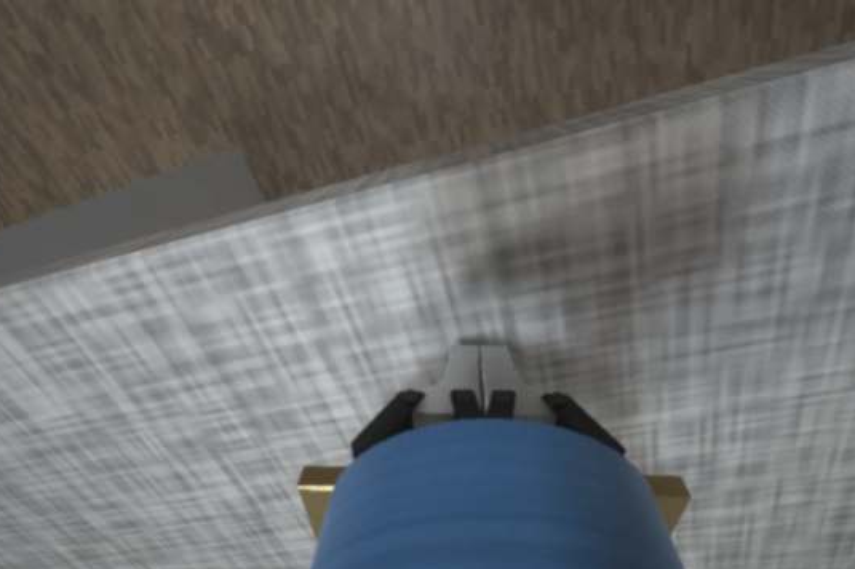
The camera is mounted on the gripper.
> In this image, how far are the gripper's fingertips from point (841,152) in inches? A rough figure will do. Leave out the unit.
5
> In this picture, point (598,147) is left of the gripper or right?
right
> To grab point (849,301), do I steer left or right?
right
